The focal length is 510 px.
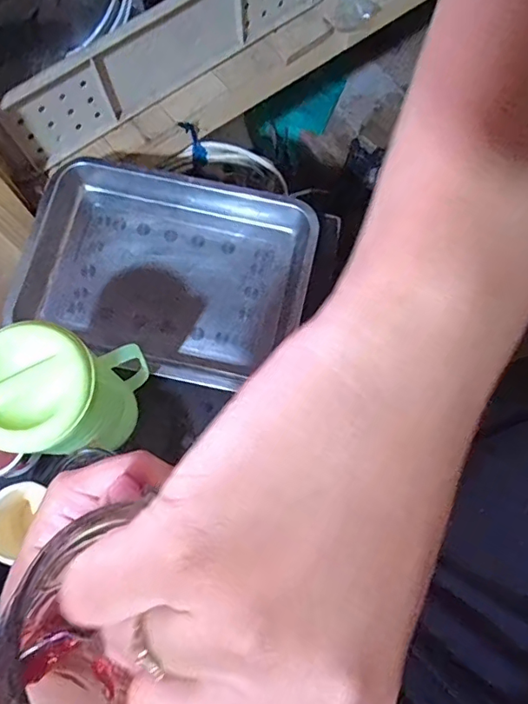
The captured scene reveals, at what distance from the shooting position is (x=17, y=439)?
0.416 meters

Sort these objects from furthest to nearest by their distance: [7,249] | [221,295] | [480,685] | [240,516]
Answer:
1. [7,249]
2. [221,295]
3. [480,685]
4. [240,516]

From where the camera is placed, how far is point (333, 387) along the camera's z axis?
105mm

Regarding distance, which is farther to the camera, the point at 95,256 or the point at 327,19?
the point at 327,19

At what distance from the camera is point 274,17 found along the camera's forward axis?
80.6cm

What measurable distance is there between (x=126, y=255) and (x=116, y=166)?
0.115 m

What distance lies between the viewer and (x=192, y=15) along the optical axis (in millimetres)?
711

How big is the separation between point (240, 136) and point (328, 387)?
130.8 centimetres

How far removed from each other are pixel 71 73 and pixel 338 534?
2.403 ft

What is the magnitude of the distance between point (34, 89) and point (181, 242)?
265mm

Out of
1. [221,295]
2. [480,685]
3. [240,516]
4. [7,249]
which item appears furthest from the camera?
[7,249]

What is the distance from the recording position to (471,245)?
4.12 inches

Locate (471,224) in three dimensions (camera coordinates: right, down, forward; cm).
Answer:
(4.3, -2.6, 10.5)

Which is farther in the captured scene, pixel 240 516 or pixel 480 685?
pixel 480 685

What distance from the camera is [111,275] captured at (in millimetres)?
667

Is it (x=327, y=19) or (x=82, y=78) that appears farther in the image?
(x=327, y=19)

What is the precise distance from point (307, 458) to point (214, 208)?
2.039ft

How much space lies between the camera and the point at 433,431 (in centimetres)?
10.9

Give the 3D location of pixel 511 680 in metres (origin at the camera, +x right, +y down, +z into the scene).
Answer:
(0.094, 0.125, 0.197)

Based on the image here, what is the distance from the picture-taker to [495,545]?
0.773ft

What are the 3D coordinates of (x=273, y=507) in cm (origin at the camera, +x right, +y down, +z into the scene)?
(0.2, 3.0, 10.1)

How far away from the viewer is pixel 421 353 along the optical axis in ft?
0.348

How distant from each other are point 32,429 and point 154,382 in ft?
0.649
